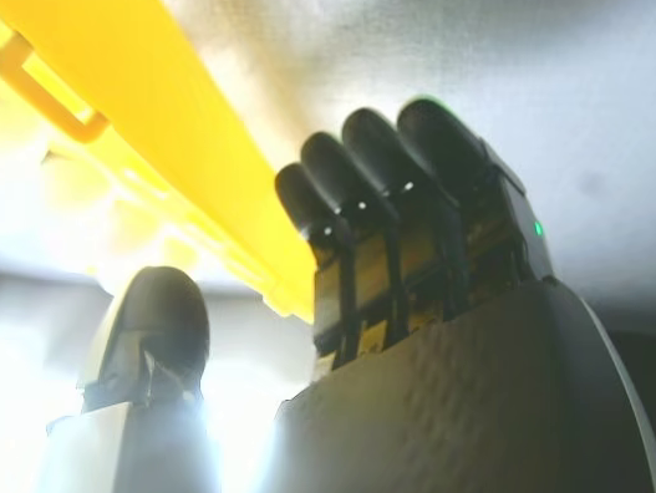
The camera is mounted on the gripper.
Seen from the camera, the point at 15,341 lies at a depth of 18.3 in.
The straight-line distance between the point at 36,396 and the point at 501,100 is 20.3 in.
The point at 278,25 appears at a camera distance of 5.5 in.
